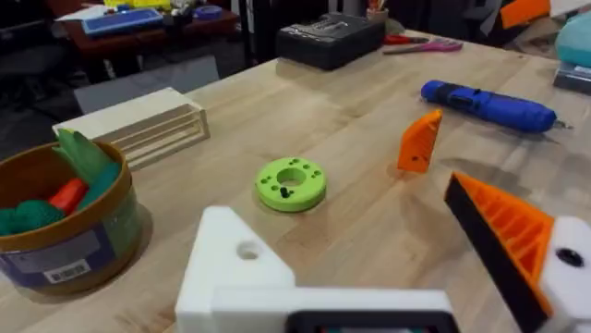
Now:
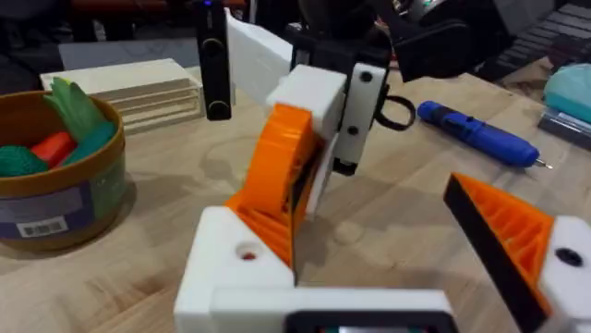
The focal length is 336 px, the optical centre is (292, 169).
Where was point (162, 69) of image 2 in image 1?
[162, 100]
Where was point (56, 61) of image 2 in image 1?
[76, 105]
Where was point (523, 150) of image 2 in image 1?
[538, 114]
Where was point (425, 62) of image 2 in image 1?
moved
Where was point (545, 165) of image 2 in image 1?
[565, 126]
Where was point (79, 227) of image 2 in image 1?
[101, 265]
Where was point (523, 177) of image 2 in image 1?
[543, 142]
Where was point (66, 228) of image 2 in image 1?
[89, 269]
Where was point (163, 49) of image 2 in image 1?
[170, 75]
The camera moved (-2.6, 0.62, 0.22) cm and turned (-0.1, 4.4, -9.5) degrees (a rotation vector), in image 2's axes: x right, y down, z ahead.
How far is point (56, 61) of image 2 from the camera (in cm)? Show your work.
Same point in image 1: (76, 105)
Lens distortion: small
Without the rotation = (76, 105) rotated by (0.1, -4.4, 9.5) degrees = (52, 62)
Disparity in x = 52 - 56 = -4 px, too small to triangulate
Depth: about 240.0 cm
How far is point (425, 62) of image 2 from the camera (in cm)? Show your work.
Same point in image 1: it moved, so can't triangulate
Depth: about 26.9 cm
